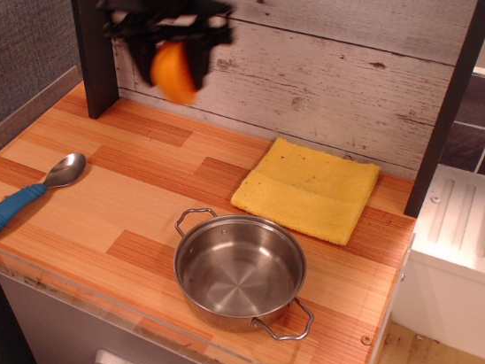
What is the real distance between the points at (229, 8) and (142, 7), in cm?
6.3
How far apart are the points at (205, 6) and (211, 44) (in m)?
0.033
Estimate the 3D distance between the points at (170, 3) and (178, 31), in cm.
2.6
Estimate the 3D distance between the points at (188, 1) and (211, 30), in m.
0.026
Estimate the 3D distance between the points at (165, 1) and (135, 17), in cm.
3.7
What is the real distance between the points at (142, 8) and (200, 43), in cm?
4.8
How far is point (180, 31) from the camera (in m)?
0.400
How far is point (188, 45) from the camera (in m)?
0.396
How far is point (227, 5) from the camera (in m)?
0.380
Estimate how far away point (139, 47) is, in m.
0.410
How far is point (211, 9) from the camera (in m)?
0.380
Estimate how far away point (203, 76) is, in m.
0.417
